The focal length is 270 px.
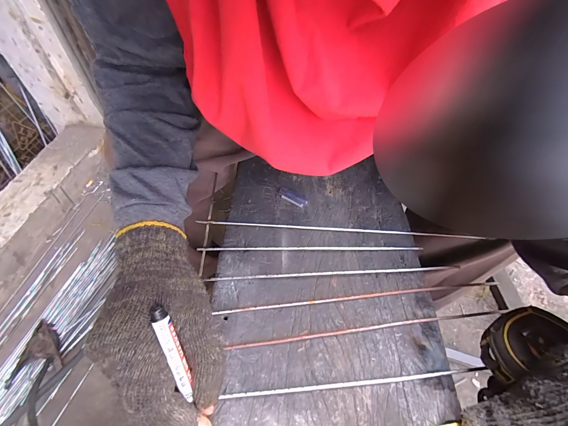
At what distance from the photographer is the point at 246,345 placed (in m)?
0.27

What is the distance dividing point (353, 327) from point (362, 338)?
14mm

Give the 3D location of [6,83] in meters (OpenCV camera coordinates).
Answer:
(-0.901, -0.421, 0.889)

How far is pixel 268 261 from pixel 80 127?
1046 mm

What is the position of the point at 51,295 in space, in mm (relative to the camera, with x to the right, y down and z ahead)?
(-594, 212, 697)

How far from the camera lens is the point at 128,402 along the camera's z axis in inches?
6.48

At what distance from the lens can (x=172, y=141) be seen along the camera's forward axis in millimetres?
276

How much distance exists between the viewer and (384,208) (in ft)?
1.28

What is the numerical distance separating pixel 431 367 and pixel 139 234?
300 millimetres

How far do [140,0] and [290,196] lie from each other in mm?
253

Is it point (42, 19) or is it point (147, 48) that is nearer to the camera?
point (147, 48)

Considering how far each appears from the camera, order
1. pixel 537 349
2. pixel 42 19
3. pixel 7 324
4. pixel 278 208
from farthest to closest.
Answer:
pixel 42 19
pixel 7 324
pixel 278 208
pixel 537 349

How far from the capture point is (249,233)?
1.153ft

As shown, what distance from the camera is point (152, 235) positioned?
0.759ft

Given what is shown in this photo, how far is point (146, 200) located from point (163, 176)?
2.8 cm

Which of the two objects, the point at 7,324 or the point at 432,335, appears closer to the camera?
the point at 432,335

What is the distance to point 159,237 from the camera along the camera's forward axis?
0.23 m

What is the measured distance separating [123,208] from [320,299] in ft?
0.72

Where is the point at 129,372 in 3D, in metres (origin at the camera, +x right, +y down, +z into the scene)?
(-0.096, 0.100, 0.169)

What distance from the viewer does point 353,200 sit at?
40.0cm

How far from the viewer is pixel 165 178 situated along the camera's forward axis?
0.833ft

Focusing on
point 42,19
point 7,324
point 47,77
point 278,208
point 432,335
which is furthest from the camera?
point 47,77

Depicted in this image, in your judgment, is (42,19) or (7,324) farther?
(42,19)
